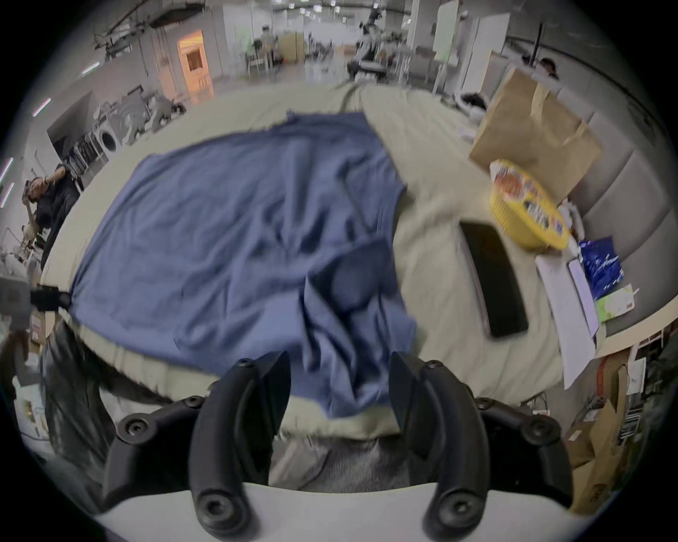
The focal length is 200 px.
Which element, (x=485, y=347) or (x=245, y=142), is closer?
(x=485, y=347)

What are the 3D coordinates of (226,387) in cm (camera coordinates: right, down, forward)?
(-4.3, 4.5, 6.1)

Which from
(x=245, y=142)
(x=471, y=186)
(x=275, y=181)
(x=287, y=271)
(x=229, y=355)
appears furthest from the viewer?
(x=245, y=142)

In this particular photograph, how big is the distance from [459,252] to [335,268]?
161mm

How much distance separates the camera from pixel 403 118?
16.04 inches

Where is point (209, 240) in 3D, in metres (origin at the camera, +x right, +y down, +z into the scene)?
(-0.160, -0.038, 0.215)

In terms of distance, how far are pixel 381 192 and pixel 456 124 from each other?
0.487m

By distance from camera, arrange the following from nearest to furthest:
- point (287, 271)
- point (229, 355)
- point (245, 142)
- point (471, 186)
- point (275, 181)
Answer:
point (229, 355) < point (287, 271) < point (275, 181) < point (471, 186) < point (245, 142)

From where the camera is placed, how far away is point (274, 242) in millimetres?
214

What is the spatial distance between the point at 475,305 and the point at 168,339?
34.0 centimetres

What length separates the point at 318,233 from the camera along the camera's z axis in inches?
8.74

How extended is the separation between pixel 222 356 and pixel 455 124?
0.750 metres

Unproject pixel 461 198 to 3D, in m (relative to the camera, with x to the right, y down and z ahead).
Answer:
(0.197, -0.118, 0.271)

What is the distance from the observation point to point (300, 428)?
0.455 feet

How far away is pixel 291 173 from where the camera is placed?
0.900 feet

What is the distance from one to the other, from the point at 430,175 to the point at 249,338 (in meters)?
0.345

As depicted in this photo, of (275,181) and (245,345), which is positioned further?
(275,181)

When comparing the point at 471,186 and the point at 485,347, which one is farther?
the point at 471,186

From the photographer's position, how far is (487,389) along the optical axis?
147mm

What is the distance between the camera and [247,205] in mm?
242

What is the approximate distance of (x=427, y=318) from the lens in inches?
7.21

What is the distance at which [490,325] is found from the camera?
174mm

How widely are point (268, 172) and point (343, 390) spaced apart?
30.2 cm
